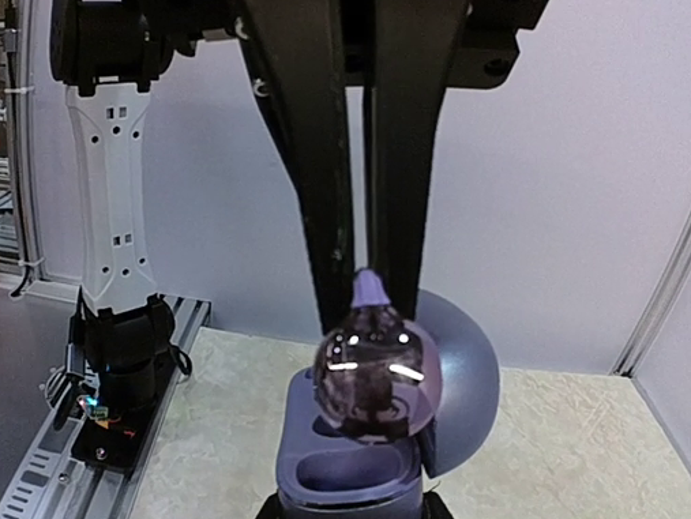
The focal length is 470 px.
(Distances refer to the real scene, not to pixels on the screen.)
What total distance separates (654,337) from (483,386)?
0.80m

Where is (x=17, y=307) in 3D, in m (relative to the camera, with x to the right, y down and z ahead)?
(-0.476, 0.065, 0.555)

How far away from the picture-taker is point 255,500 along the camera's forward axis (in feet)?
1.30

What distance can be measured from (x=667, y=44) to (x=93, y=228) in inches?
28.42

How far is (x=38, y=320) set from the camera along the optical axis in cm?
54.3

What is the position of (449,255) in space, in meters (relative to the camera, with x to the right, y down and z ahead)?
(0.144, -0.006, 0.636)

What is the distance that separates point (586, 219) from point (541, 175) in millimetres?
107

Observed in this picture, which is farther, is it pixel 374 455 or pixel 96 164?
pixel 96 164

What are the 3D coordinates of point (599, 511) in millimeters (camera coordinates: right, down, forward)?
(295, 290, 429)

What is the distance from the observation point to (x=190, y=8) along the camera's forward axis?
0.10 metres

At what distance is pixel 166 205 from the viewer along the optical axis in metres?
0.59

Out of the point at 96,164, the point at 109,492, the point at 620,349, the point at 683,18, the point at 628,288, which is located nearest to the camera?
the point at 96,164

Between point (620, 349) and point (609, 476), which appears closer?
point (609, 476)

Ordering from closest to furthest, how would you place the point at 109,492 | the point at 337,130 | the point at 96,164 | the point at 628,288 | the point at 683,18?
the point at 337,130 < the point at 96,164 < the point at 109,492 < the point at 683,18 < the point at 628,288

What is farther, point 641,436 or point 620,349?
point 620,349

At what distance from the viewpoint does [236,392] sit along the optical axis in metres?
0.52

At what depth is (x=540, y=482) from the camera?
0.46 m

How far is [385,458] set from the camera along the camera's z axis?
76 millimetres

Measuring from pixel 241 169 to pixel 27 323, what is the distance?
367mm

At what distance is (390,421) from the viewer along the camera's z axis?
6.3cm

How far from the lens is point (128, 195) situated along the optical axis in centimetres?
34.5

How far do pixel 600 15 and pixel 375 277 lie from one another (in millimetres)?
616

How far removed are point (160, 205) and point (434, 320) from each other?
0.58 metres
